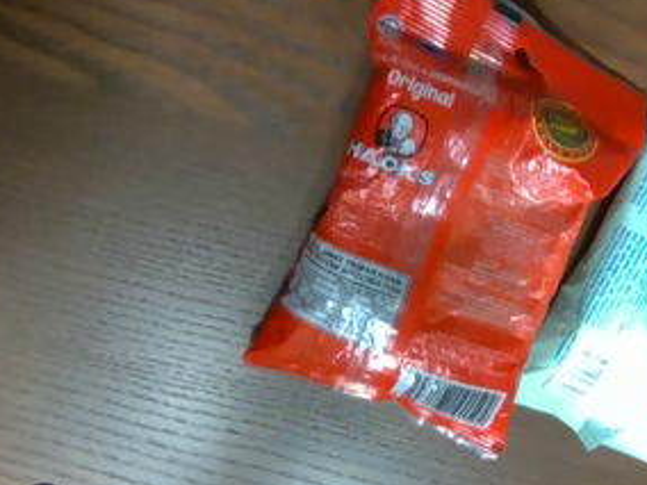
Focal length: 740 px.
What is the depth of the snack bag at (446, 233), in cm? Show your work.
True size ~ 14.9 cm
Opposite edges: (383, 398), (529, 22)
Apparent size = sqrt((529 - 383)**2 + (398 - 22)**2) = 403 px
Distance = focal length * true size / apparent size = 740 * 14.9 / 403 = 27.4 cm
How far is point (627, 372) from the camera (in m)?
0.291
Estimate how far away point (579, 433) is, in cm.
30.9
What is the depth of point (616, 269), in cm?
28.5
